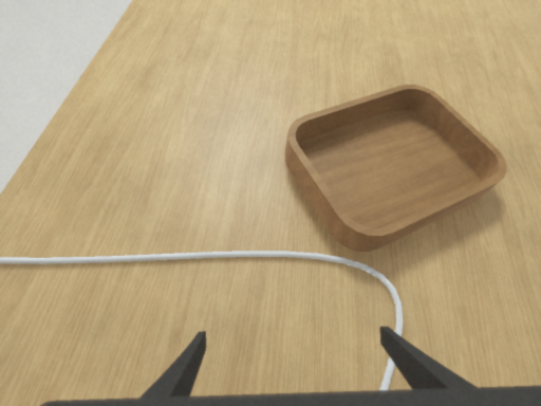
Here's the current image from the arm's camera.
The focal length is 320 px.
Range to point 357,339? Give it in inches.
9.6 in
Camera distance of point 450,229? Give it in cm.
30.1 cm
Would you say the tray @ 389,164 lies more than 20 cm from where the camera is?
yes
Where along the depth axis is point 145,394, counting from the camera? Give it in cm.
8.3 cm
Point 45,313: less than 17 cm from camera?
no
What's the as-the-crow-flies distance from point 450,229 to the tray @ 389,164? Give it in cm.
8.7 cm
